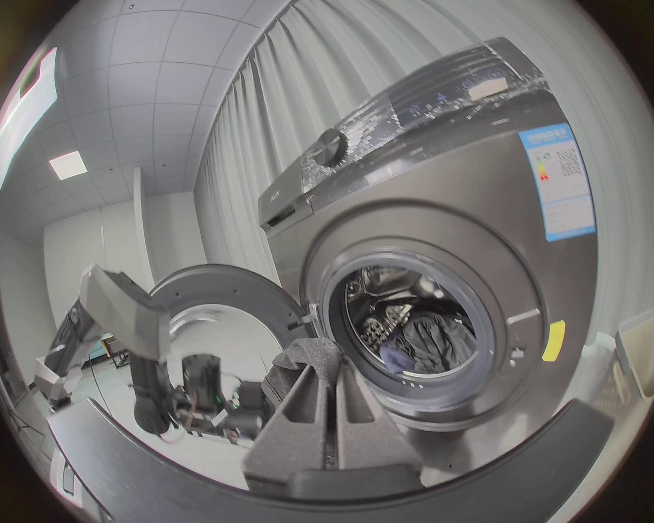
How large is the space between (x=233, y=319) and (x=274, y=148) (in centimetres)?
124.9

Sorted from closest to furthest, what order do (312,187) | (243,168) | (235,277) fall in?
(312,187) → (235,277) → (243,168)

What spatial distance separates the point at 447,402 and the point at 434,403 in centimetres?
2.7

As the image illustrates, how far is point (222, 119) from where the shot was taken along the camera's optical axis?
1.79 m

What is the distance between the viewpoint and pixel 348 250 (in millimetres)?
302

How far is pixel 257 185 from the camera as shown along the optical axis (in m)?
1.36

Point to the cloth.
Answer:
[306,353]

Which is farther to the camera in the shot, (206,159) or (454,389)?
(206,159)

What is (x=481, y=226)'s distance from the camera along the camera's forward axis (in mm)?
152

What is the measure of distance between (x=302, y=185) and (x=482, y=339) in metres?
0.37

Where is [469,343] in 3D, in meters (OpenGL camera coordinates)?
(0.348, -0.202, -0.336)

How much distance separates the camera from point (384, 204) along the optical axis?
228mm

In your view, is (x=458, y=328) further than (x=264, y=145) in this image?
No

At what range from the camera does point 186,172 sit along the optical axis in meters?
2.88

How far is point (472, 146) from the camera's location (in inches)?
5.13

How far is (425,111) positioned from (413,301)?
51.3 centimetres

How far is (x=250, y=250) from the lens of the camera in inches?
67.31

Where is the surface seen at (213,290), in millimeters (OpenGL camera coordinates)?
(-238, -62, -329)
